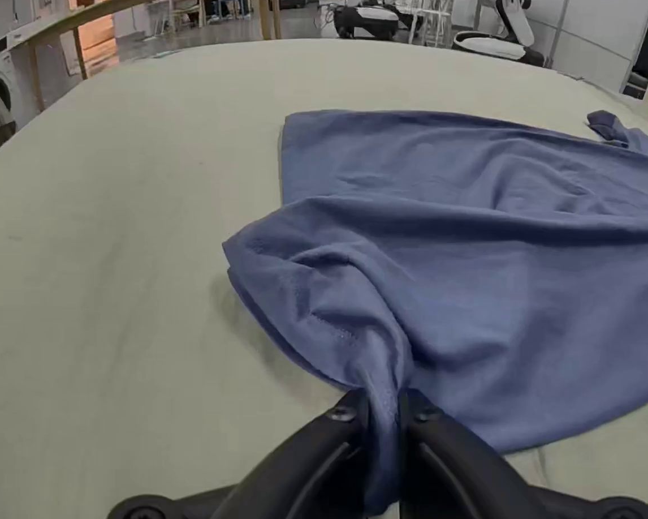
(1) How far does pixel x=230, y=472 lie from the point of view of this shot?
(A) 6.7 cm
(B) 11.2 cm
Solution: (B)
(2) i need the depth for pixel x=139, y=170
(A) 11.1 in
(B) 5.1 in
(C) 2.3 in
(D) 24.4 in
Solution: (A)
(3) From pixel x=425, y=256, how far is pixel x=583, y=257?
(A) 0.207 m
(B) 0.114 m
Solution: (B)
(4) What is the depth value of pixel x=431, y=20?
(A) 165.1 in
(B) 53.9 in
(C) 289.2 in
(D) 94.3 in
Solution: (D)
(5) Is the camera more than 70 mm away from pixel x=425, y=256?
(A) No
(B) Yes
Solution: (B)
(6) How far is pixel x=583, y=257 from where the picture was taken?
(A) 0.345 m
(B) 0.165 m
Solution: (B)
